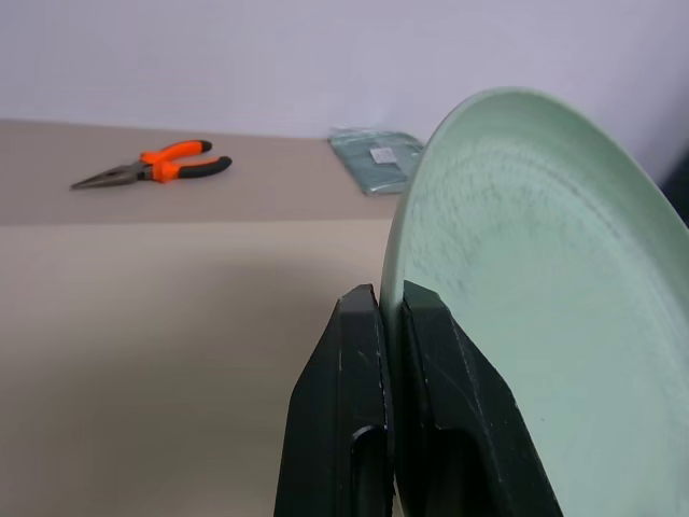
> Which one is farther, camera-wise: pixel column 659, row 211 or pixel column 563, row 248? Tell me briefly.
Looks like pixel column 659, row 211.
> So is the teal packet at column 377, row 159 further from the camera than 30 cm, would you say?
Yes
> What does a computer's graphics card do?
It produces the images that are shown on the screen.
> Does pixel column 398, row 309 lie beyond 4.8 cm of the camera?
Yes
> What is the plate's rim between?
The two black gripper jaws
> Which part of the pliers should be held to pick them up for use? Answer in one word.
Handles
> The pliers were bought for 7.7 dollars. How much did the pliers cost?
7.7 dollars
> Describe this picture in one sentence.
A black gripper holds a pale green plate by its rim, with a pair of orange and black pliers and a flat teal packet lying on a surface behind it.
